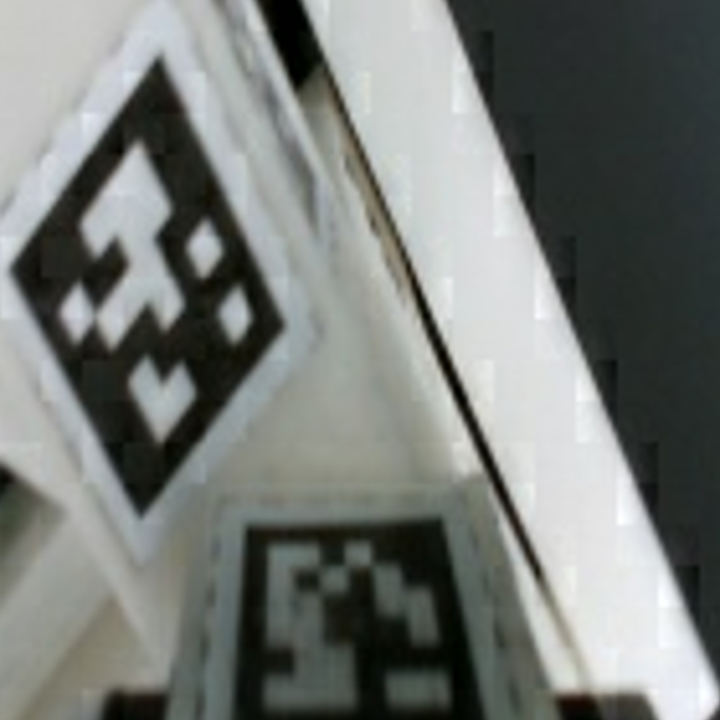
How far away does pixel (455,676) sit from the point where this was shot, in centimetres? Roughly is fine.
7 cm.
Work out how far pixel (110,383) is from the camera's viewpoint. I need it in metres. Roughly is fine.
0.08 m.
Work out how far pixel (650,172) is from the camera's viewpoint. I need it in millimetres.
187 mm.
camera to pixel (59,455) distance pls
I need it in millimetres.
83 mm.
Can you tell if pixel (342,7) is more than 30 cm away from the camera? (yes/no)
No.
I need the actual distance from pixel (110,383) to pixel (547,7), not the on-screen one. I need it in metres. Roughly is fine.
0.12 m.
